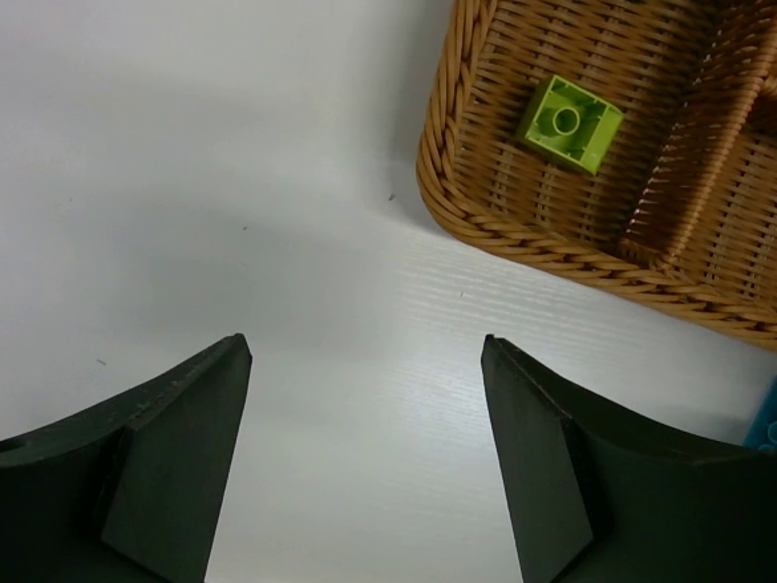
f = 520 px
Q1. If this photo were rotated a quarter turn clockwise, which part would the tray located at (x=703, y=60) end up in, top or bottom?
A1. bottom

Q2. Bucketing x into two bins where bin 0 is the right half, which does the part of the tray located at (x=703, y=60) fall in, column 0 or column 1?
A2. column 0

